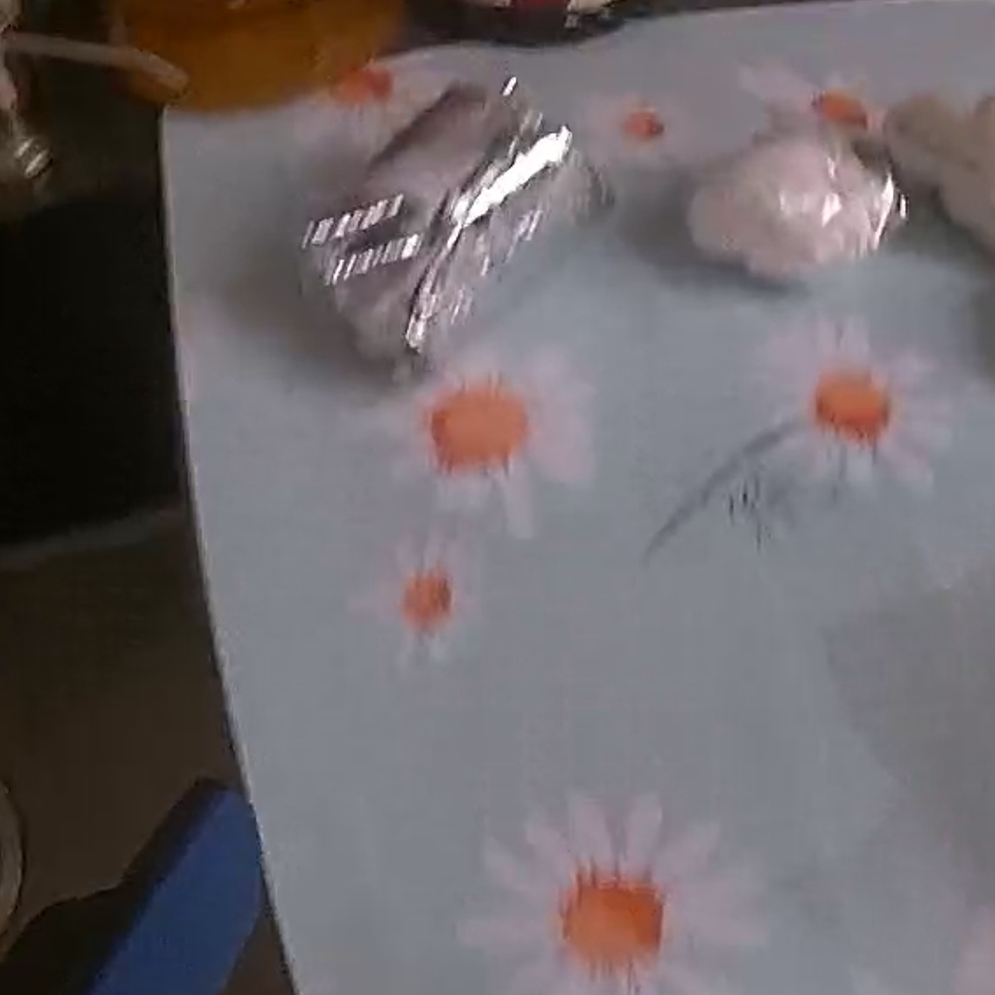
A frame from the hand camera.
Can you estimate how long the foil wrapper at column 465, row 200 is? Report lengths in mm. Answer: Around 77 mm, longest side.
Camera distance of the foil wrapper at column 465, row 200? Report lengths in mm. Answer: That's 278 mm.
